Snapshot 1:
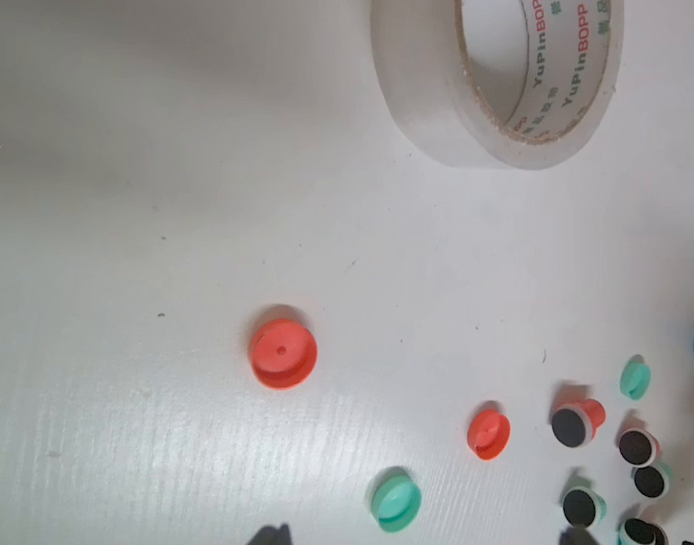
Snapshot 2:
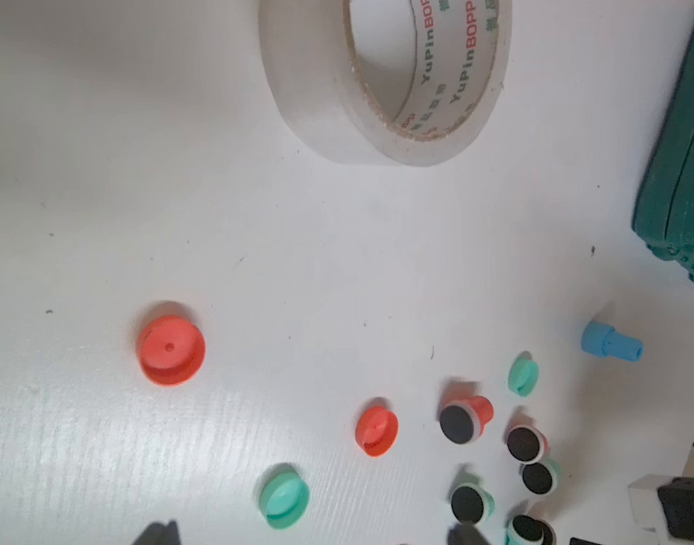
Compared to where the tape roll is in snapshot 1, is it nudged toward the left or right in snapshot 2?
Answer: left
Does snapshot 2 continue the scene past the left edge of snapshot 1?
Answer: no
